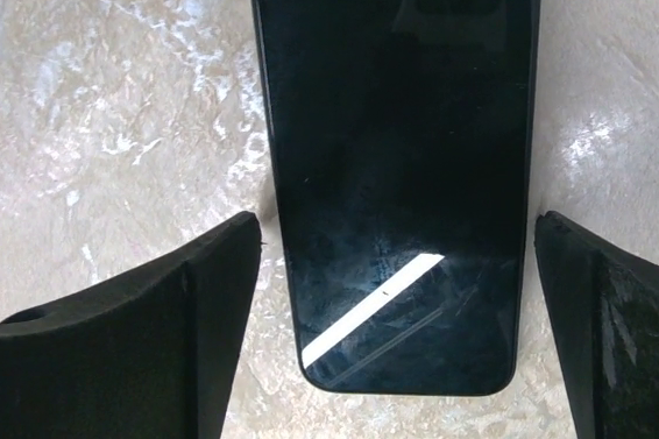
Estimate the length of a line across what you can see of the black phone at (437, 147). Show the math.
Real size ≈ 7.3 cm
Opposite edges: (270, 147), (530, 147)
Apparent size = 530 - 270 = 260 px
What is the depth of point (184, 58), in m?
0.143
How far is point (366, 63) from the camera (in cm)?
13.4
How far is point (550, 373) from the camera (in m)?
0.174
